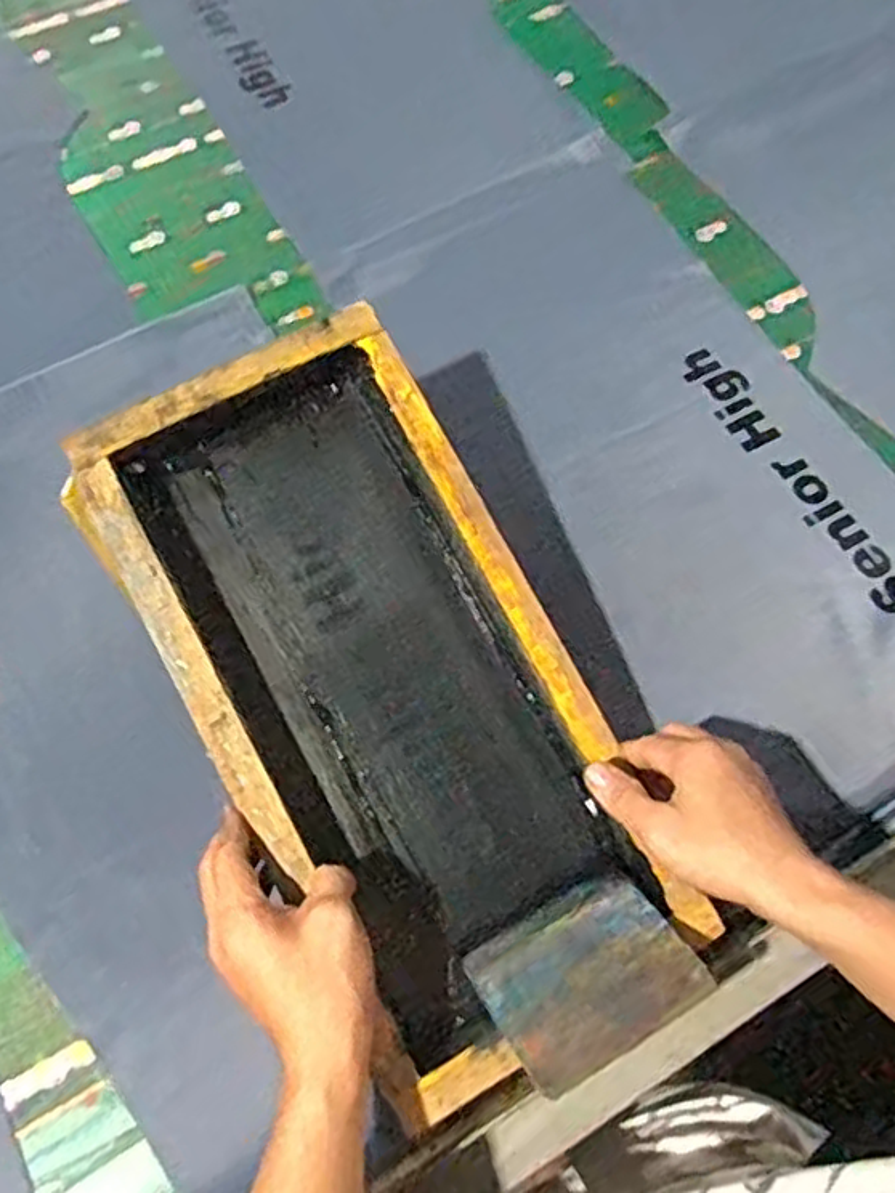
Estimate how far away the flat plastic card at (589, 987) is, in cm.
50.1
